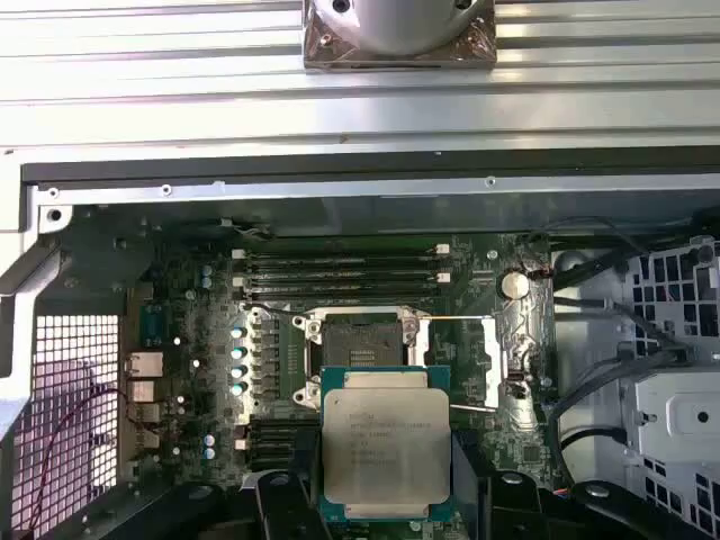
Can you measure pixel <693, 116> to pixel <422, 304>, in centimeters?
26.9 centimeters
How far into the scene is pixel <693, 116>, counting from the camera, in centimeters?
35.5 centimeters
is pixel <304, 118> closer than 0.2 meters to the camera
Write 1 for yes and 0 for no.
0
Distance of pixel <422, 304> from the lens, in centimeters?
33.2 centimeters
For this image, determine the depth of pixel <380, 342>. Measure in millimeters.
328 millimeters
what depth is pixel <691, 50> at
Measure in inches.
14.3 inches
